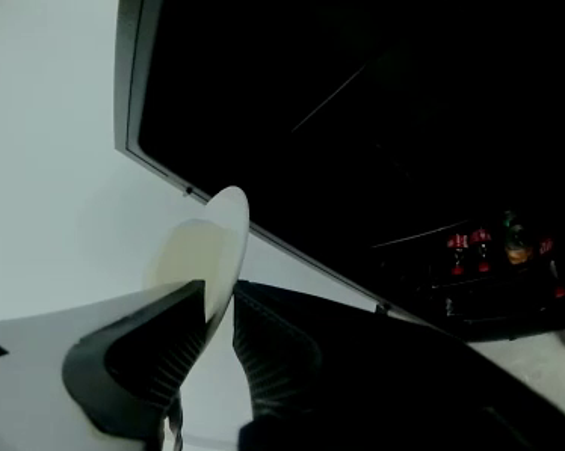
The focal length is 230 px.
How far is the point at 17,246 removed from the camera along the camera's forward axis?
29.1 cm

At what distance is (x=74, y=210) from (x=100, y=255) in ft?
0.37

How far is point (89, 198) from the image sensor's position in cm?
36.2

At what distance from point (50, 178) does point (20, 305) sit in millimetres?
292

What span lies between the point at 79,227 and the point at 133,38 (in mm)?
435

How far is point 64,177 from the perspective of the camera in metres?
0.33

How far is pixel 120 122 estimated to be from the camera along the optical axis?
16.7 centimetres

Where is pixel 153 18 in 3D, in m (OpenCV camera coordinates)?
(-0.067, -0.117, 0.081)

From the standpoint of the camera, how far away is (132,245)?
407mm

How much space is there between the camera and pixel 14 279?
0.28 meters

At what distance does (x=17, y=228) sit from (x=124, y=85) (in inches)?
19.06

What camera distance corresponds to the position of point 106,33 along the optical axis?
350mm

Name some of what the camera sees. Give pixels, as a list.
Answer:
- plate (222, 240)

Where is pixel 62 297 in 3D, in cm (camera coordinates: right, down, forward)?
(-43.9, 18.3, 34.4)

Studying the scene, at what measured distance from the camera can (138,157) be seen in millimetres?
216
